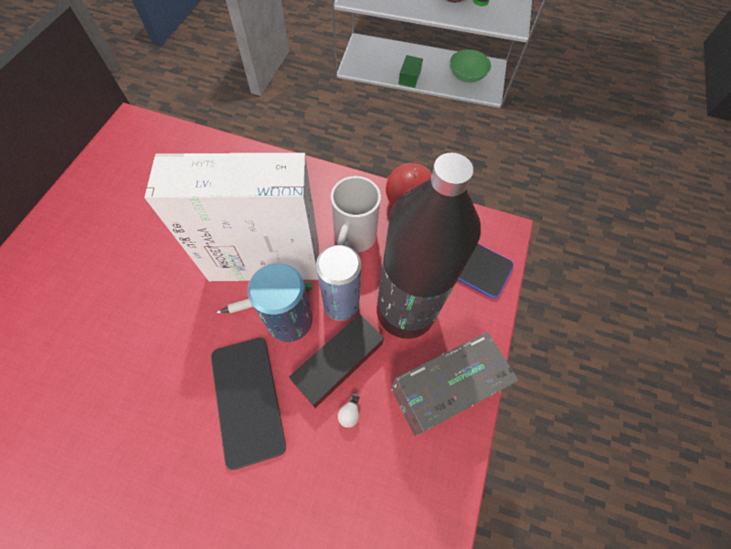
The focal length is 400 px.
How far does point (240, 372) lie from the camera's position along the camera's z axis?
0.54 meters

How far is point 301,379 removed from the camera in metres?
0.51

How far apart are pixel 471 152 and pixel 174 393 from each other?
1492mm

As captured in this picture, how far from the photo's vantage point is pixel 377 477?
1.625ft

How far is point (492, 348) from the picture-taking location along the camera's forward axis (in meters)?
0.49

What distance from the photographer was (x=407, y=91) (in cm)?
181.6

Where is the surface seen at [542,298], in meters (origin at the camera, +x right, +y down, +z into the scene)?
(0.613, 0.084, 1.392)

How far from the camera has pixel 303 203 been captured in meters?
0.43

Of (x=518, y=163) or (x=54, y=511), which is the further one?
(x=518, y=163)

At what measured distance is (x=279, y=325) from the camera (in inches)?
19.46

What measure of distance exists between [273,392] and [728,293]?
1.67 metres

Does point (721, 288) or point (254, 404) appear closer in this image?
point (254, 404)

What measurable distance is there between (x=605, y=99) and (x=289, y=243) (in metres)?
1.93

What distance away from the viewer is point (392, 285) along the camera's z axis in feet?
1.46

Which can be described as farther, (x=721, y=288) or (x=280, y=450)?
(x=721, y=288)

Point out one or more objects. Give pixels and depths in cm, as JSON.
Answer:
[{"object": "mug", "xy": [355, 202], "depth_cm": 62.3}, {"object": "can", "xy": [339, 281], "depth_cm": 46.2}, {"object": "box", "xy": [238, 210], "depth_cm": 44.2}]

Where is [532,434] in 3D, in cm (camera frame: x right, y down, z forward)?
(49.8, 47.6, 120.0)

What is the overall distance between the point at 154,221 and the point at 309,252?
292 mm
